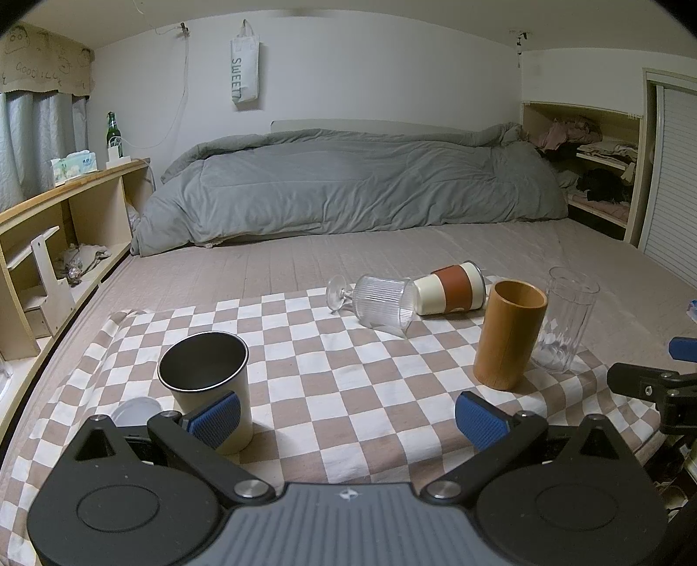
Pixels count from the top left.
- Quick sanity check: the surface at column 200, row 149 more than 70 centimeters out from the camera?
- yes
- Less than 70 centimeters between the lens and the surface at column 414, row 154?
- no
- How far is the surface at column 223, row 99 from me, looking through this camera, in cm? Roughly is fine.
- 115 centimeters
